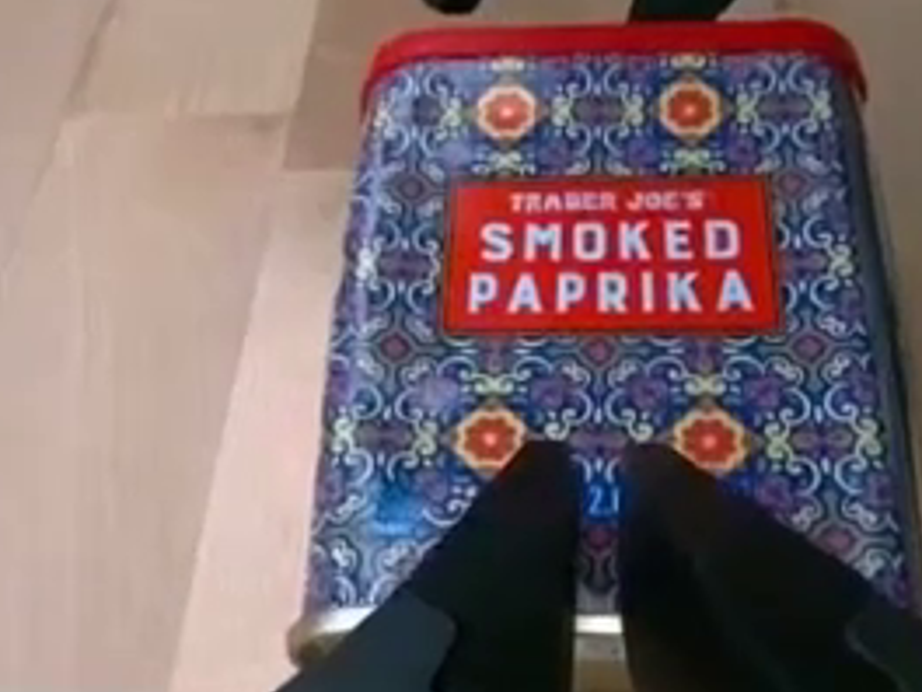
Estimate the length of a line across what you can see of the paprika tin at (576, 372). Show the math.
True size ≈ 5.6 cm
Edges: (329, 380), (894, 363)
Size in pixels = √((894 - 329)² + (380 - 363)²) = 565 px
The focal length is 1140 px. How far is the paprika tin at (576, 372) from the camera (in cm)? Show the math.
Depth = focal length × true size / size in pixels = 1140 × 5.6 / 565 = 11.3 cm
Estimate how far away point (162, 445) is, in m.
0.166
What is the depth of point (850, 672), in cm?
6.3
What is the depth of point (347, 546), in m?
0.105
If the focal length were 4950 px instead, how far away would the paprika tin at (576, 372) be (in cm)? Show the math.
Depth = focal length × true size / size in pixels = 4950 × 5.6 / 565 = 49.1 cm
